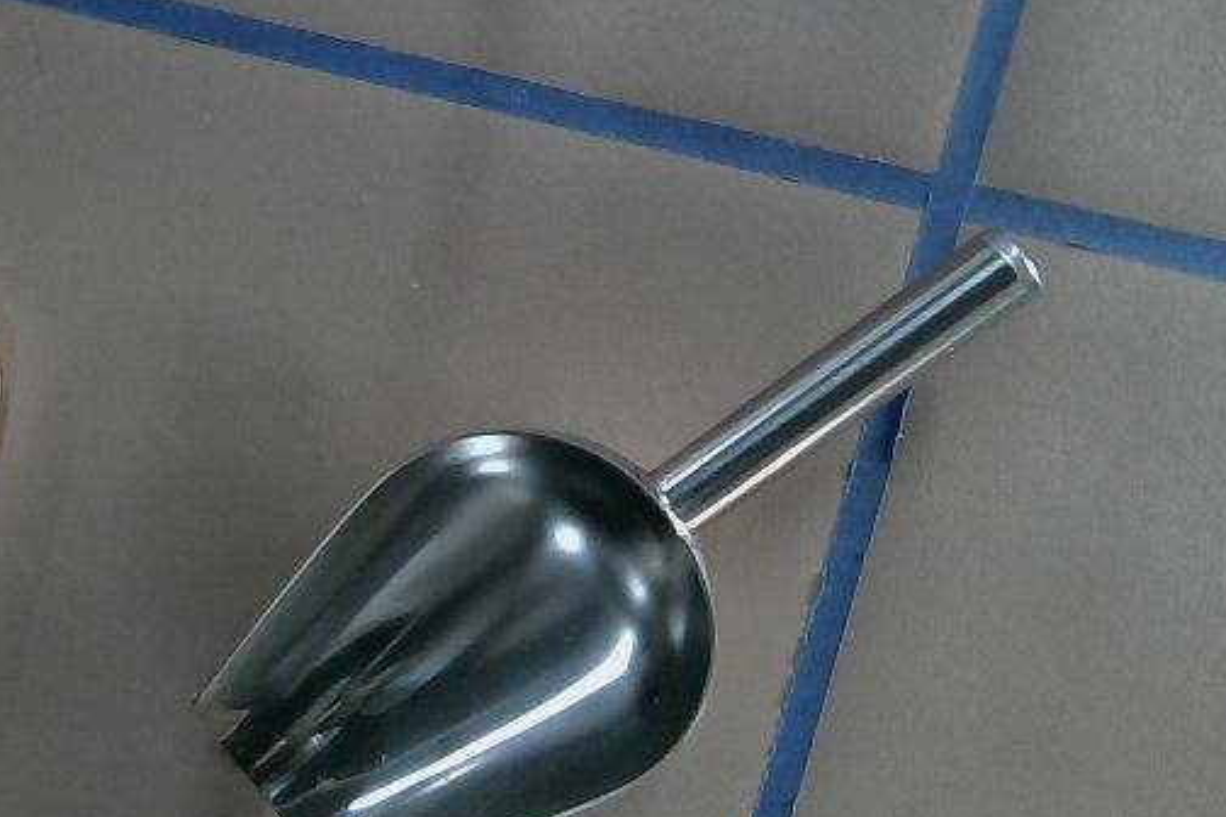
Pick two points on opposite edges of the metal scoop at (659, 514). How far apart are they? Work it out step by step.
Actual size ≈ 23.8 cm
Edges: (275, 806), (1014, 246)
Apparent size = √((1014 - 275)² + (806 - 246)²) = 927 px
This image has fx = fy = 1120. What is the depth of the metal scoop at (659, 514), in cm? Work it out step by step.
Distance = focal length · actual size / apparent size = 1120 · 23.8 / 927 = 28.8 cm
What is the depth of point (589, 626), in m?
0.284
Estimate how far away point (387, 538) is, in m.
0.286
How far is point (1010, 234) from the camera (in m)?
0.298
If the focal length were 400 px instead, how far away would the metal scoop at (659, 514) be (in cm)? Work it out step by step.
Distance = focal length · actual size / apparent size = 400 · 23.8 / 927 = 10.3 cm
